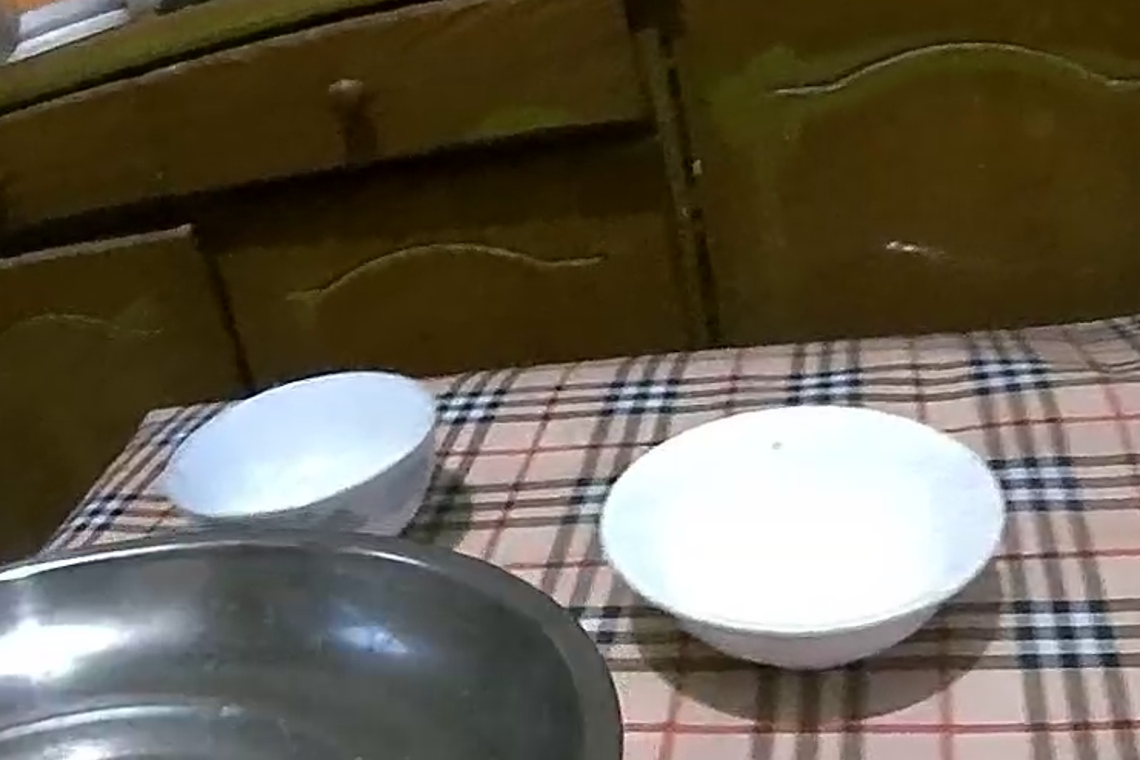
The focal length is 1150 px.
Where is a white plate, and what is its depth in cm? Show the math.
Pixel: (794, 534)
Edges: (602, 537), (999, 537)
Span in the image = 999 - 602 = 397 px
True span ≈ 15.0 cm
Distance from the camera = focal length * true span / span in the image = 1150 * 15.0 / 397 = 43.5 cm
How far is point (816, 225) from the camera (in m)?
0.739
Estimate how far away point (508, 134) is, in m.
0.744
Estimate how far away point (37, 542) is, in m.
1.143
